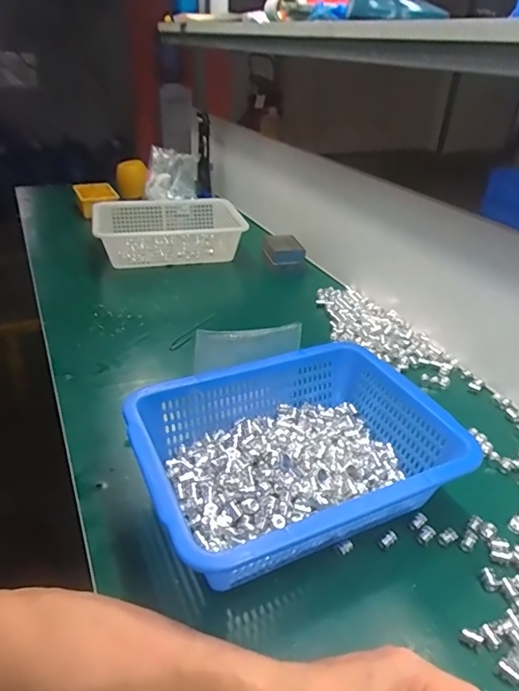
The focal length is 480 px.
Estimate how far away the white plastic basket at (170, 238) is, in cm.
108.5
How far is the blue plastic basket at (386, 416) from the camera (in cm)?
50.0
